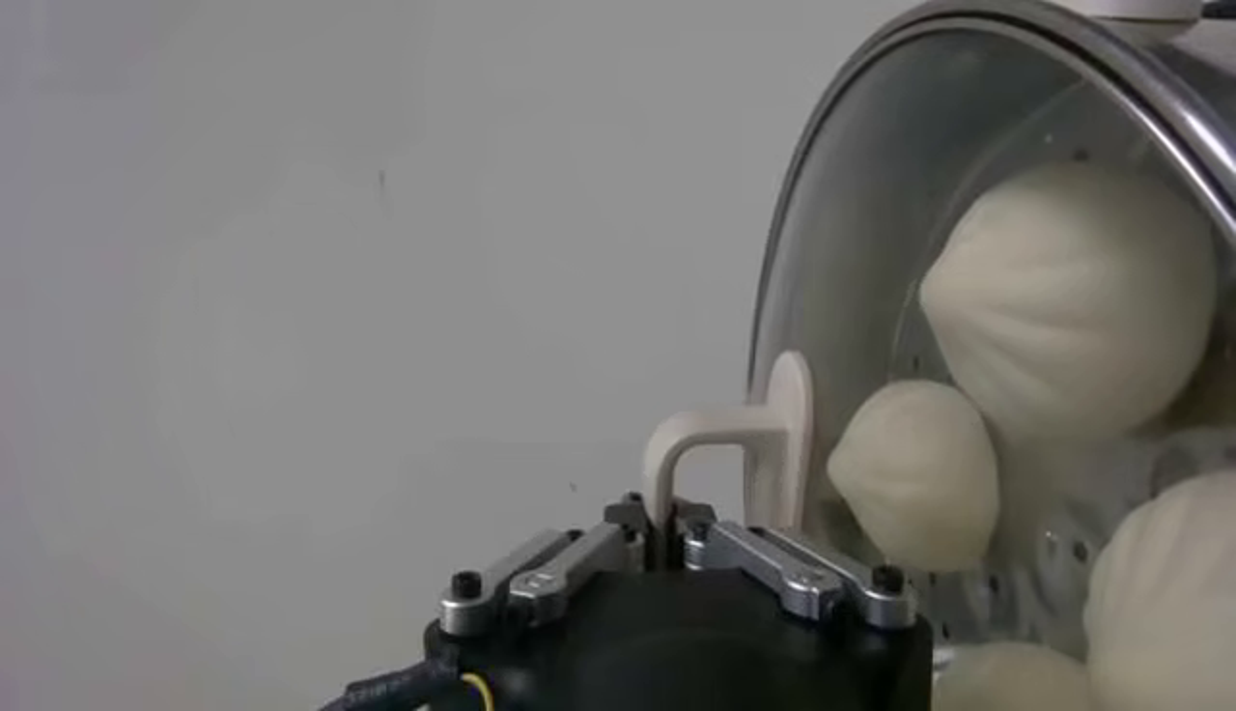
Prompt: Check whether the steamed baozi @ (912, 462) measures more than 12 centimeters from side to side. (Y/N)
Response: N

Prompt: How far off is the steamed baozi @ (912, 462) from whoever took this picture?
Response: Around 24.5 centimeters

